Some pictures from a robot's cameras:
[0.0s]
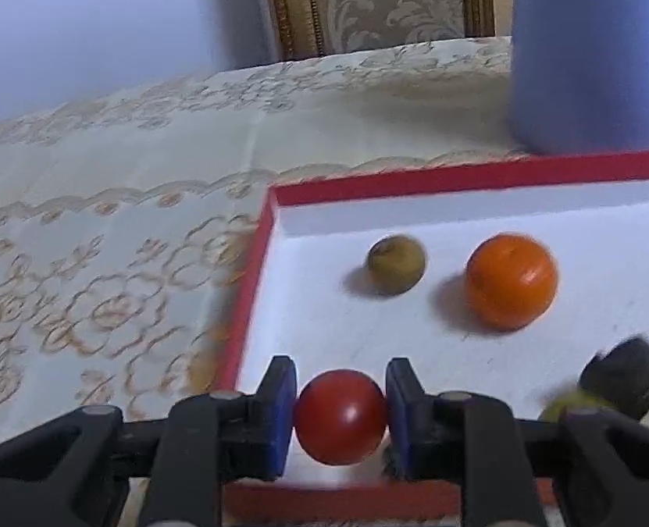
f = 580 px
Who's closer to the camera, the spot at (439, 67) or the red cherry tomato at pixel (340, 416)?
red cherry tomato at pixel (340, 416)
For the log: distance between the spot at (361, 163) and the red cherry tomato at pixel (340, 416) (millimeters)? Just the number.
301
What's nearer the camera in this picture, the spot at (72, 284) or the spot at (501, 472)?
spot at (501, 472)
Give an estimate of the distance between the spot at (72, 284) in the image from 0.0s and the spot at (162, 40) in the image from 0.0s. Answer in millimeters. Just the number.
744
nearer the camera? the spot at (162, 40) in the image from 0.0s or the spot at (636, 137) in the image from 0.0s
spot at (636, 137) in the image from 0.0s
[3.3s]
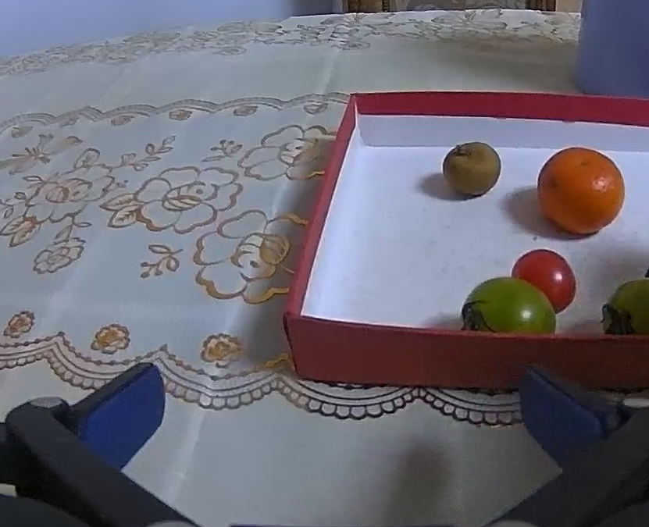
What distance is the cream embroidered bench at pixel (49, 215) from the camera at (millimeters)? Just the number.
326
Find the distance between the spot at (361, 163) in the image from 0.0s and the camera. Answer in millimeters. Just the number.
405
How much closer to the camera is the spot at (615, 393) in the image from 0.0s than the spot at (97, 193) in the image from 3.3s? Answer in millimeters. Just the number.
149
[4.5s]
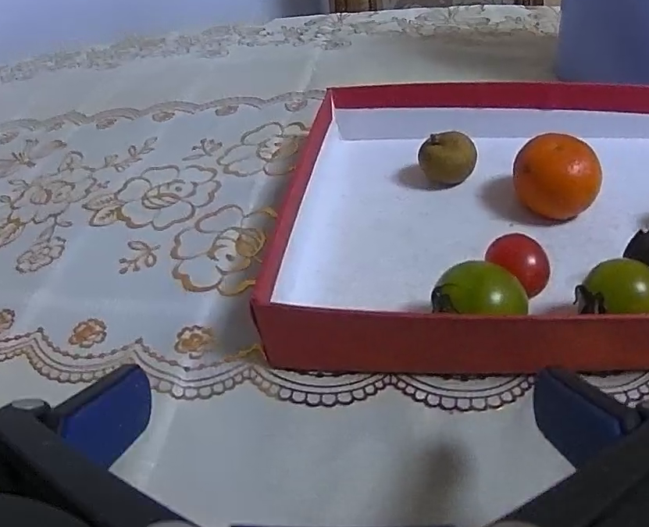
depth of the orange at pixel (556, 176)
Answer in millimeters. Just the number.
248
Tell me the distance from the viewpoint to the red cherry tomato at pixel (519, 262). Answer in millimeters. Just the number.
216
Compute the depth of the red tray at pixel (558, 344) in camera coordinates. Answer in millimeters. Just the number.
182
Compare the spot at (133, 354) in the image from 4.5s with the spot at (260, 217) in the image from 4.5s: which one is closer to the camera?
spot at (133, 354) in the image from 4.5s
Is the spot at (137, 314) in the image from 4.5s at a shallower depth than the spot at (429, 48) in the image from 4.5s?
yes
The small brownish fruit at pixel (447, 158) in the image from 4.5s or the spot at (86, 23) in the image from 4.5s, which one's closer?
small brownish fruit at pixel (447, 158) in the image from 4.5s
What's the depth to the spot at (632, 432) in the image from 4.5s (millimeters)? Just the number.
81
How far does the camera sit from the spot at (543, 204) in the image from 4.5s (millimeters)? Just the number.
255
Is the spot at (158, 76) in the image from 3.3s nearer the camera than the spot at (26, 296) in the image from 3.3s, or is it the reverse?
spot at (26, 296) in the image from 3.3s
